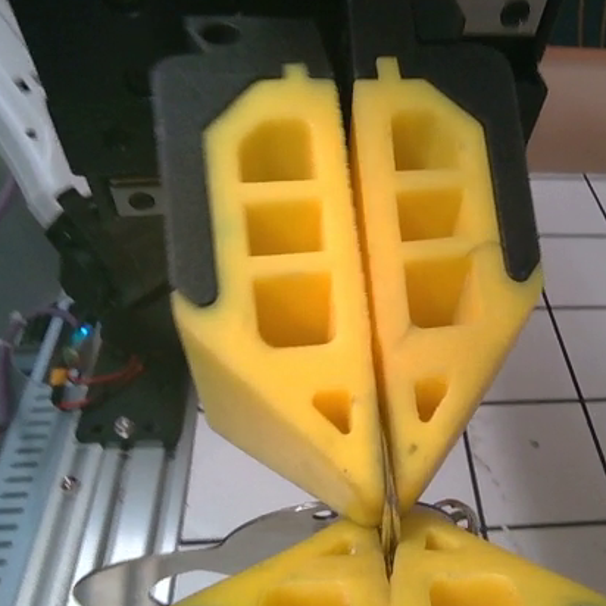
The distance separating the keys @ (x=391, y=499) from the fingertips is 2.0 cm.
